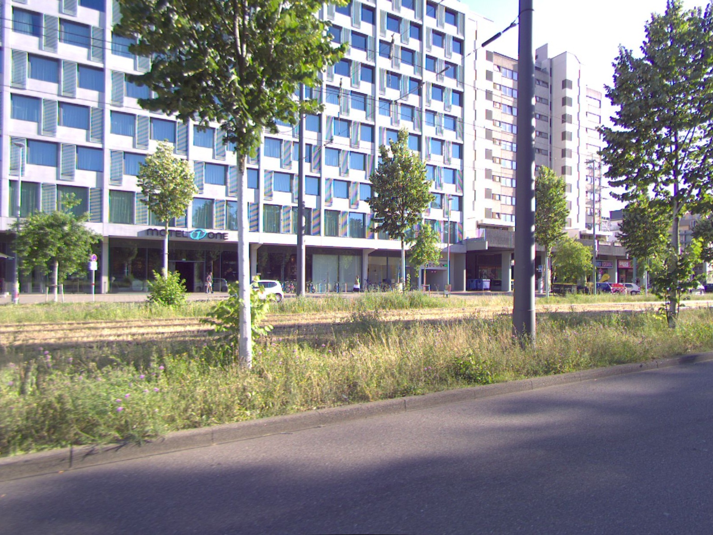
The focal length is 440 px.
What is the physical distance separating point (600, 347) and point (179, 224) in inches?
1299

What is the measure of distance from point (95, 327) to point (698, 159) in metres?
13.7

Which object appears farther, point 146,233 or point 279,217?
point 279,217

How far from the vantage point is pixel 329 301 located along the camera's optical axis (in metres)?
16.6

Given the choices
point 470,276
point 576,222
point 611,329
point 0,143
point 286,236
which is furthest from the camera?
point 576,222

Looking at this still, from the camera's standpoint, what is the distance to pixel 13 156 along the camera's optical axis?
2976 centimetres

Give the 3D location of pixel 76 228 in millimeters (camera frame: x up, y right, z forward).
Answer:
(2141, -15804, 25131)

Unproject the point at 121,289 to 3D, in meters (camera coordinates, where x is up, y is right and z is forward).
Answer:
(-1.67, -18.43, 34.73)

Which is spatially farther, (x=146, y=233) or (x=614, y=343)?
(x=146, y=233)

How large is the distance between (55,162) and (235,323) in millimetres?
33229

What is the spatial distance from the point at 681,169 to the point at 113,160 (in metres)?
34.5

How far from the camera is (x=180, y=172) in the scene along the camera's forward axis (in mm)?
15557

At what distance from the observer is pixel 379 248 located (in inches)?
1825

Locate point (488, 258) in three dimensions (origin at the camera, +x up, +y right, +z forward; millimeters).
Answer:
(1113, 17805, 58815)

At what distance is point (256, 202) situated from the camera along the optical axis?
124ft

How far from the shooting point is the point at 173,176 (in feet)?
49.6

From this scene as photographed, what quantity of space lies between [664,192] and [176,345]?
1103cm

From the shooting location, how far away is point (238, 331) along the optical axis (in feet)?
17.7

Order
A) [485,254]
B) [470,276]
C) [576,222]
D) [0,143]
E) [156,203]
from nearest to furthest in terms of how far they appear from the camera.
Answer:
[156,203]
[0,143]
[470,276]
[485,254]
[576,222]

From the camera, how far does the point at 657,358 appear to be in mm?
7138

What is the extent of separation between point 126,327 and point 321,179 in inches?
1275

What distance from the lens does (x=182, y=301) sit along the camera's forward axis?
15.3 metres
